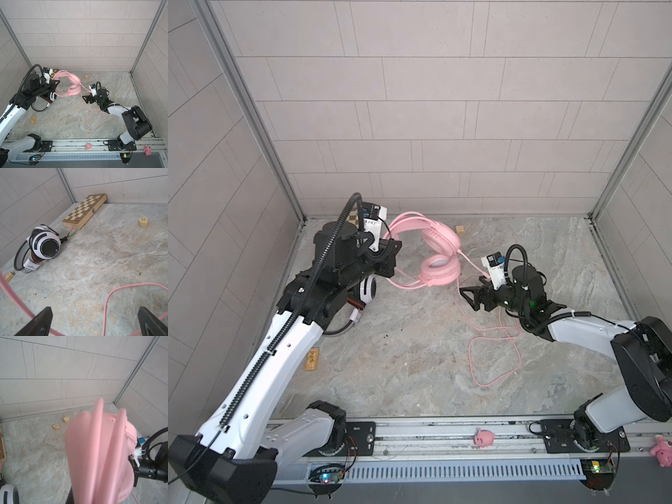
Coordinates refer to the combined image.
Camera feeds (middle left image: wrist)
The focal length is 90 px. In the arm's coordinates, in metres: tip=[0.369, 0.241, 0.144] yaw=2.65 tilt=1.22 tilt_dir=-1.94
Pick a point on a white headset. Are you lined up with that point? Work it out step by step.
White headset: at (46, 246)
Spot straight below the gripper: (115, 330)
Error right in the image ≈ -0.192 m
Error up in the image ≈ 0.225 m
Image right, in the arm's axes = (cos(yaw), sin(yaw)) = (cos(2.65), sin(2.65)) = (-0.882, 0.472)
Image up, in the arm's axes = (-sin(yaw), cos(yaw)) = (-0.472, -0.882)
Move = error right × image right + error up × image up = -0.192 × (-0.882, 0.472) + 0.225 × (-0.472, -0.882) = (0.063, -0.289) m
Target = tip + move = (0.369, 0.241) + (0.063, -0.289) = (0.432, -0.048) m
Length of the move = √(0.063² + (-0.289)²) = 0.296 m
Lined up (within 0.02 m)? 0.296 ≥ 0.02, so no
